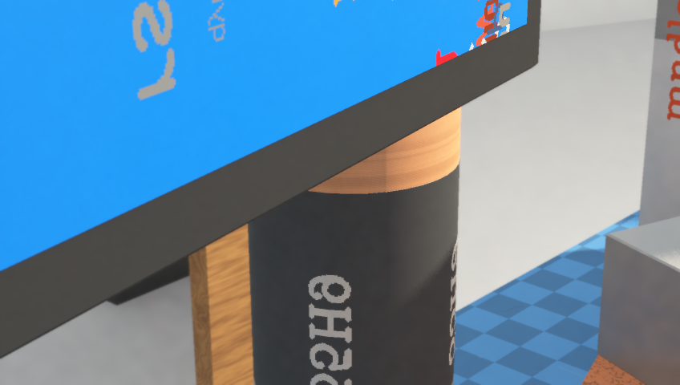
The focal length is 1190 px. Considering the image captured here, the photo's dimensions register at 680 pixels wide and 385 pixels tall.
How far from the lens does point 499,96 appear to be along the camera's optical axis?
339.1 cm

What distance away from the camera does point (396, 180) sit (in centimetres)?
29.7

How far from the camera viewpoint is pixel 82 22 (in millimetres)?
144

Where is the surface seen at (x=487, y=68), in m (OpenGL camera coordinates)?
(0.031, 0.026, -0.250)

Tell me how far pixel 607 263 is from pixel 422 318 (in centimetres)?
12.4

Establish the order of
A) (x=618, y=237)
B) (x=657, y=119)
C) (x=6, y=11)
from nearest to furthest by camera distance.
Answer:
(x=6, y=11) → (x=618, y=237) → (x=657, y=119)

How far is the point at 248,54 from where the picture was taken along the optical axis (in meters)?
0.175

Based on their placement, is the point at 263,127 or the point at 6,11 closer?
the point at 6,11

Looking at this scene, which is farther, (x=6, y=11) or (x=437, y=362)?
(x=437, y=362)

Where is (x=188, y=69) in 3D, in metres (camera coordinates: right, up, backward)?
(-0.021, 0.017, -0.163)

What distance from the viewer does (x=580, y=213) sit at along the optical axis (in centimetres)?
253.7

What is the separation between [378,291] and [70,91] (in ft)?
0.564

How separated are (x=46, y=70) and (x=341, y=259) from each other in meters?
0.169

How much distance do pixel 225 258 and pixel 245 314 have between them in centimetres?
9.7

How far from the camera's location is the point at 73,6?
0.467 feet

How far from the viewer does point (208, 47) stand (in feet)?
0.545

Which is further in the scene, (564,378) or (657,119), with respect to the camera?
(657,119)

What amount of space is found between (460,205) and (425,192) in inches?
90.44

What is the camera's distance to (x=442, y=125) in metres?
0.301

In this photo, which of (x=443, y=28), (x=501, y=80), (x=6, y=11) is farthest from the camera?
(x=501, y=80)

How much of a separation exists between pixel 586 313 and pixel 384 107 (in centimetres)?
27.5

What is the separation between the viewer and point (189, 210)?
0.558 ft

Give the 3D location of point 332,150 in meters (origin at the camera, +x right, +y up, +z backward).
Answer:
(-0.001, 0.007, -0.201)
